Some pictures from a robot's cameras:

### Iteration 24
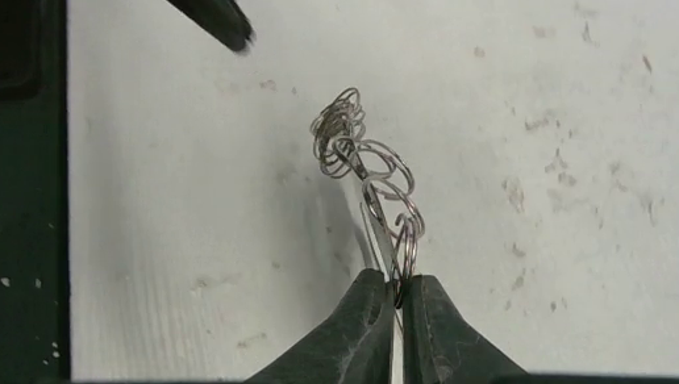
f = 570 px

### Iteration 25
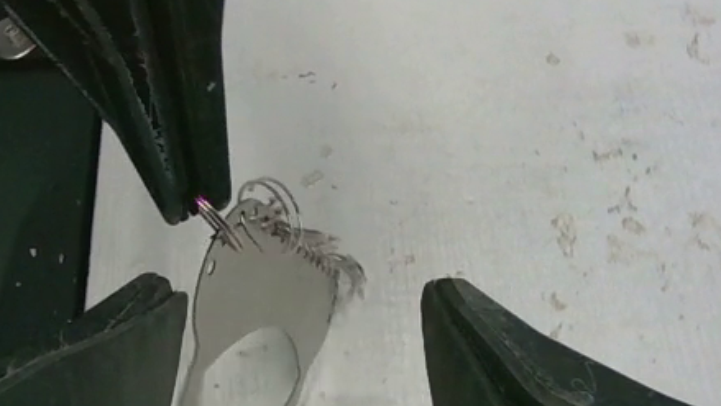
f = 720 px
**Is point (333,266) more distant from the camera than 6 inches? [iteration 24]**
yes

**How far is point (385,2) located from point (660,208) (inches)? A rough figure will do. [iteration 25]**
7 inches


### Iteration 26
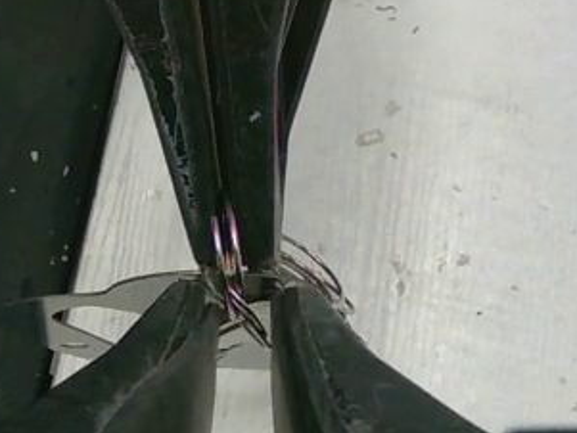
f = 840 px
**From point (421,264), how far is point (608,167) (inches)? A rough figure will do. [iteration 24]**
5 inches

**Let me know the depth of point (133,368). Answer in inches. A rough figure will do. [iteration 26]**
4 inches

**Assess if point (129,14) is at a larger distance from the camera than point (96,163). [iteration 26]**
no

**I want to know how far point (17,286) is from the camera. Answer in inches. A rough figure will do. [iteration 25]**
13 inches

